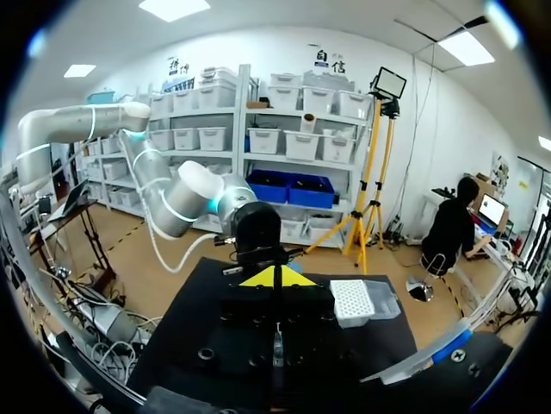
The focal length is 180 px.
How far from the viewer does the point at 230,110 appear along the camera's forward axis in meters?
1.45

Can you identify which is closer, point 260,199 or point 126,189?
point 260,199

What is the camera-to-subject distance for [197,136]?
1688 millimetres

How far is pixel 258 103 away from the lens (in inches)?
55.03

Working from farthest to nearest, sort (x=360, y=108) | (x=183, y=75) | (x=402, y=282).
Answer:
(x=183, y=75)
(x=402, y=282)
(x=360, y=108)

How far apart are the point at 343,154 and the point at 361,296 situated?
131.1 centimetres

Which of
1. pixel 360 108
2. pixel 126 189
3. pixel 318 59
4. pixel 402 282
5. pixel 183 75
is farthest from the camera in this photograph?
pixel 126 189

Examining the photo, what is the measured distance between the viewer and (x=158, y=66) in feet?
5.63

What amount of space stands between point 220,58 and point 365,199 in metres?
2.58

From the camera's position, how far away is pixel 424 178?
192.5 cm

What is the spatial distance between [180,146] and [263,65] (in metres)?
1.33

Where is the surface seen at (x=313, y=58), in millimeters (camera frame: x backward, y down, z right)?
(-1594, -1654, 400)

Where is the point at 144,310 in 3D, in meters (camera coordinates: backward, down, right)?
(-0.919, 0.836, -1.042)

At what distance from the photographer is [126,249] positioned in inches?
57.76

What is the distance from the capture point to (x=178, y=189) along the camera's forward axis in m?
0.31

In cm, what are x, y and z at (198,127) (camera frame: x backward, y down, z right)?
(-197.1, -92.3, -100.4)

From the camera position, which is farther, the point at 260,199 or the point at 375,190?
the point at 375,190

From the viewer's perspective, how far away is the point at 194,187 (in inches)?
12.46

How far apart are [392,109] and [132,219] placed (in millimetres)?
3511

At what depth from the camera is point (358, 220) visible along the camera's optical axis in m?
1.55

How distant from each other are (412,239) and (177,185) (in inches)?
112.62

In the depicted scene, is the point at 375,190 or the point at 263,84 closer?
the point at 263,84

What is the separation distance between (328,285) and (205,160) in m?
2.04
